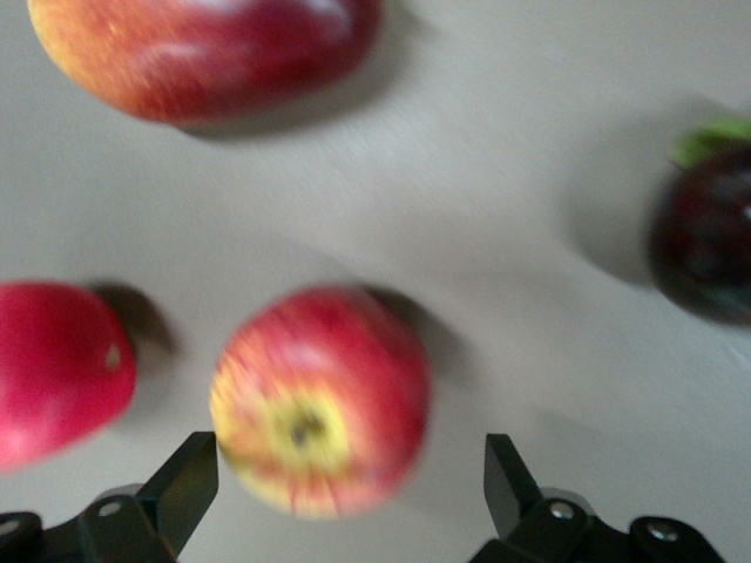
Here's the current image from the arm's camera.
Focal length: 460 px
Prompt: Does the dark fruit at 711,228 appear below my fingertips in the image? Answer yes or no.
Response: no

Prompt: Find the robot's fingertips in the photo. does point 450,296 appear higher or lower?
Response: higher

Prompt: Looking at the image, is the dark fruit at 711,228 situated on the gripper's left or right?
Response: right

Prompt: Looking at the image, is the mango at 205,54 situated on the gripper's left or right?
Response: left

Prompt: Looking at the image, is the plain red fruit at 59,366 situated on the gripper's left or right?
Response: left

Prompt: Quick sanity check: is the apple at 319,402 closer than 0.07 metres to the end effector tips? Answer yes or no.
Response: yes

